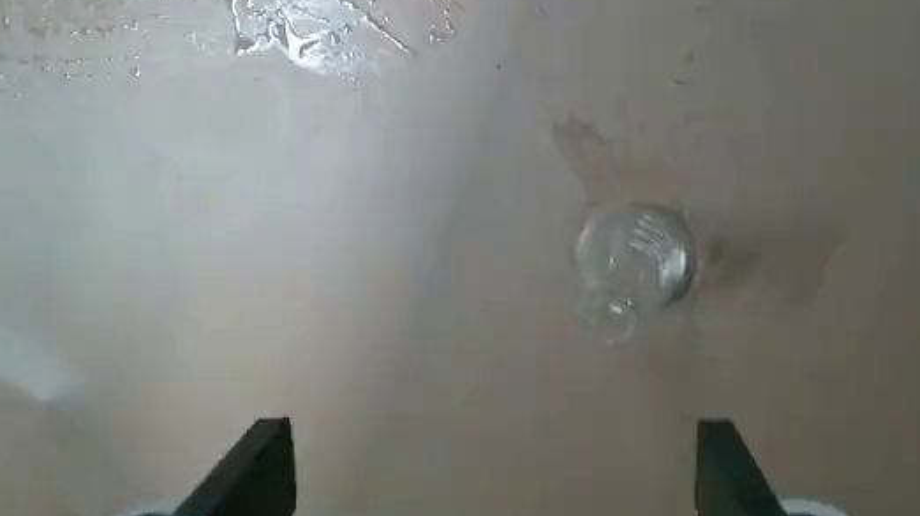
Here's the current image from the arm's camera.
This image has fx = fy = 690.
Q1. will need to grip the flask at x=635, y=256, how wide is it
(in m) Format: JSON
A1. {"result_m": 0.095}

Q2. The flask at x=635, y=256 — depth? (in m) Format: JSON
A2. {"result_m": 0.549}

